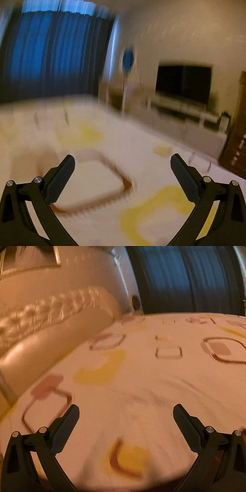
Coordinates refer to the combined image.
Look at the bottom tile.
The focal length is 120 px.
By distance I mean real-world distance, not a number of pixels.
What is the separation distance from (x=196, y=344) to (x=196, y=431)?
1.590ft

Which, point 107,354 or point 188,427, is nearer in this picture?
point 188,427

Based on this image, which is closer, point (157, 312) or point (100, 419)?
point (100, 419)

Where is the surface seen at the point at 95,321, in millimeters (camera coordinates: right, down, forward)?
(-270, -463, 1058)

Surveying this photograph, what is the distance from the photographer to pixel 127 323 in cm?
111.5

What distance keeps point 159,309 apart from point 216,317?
6.326ft

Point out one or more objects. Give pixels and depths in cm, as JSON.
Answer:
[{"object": "patterned bedsheet", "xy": [163, 378], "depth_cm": 32.1}, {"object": "tufted headboard", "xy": [46, 318], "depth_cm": 66.0}]

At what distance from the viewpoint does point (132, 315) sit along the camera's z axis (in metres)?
1.51

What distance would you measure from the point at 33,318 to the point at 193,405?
97.0 cm

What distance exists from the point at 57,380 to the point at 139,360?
0.39 metres

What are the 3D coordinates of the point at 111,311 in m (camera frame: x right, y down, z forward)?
(-0.139, -0.695, 1.284)

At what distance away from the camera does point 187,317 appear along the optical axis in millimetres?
864

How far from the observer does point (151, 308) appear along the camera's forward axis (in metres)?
2.49

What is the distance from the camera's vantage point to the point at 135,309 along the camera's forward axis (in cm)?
225.2

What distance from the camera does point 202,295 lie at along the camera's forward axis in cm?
179.2

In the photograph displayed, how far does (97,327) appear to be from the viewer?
106.0cm

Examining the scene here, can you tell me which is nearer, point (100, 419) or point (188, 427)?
point (188, 427)

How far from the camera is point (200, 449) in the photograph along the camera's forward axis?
1.97 inches
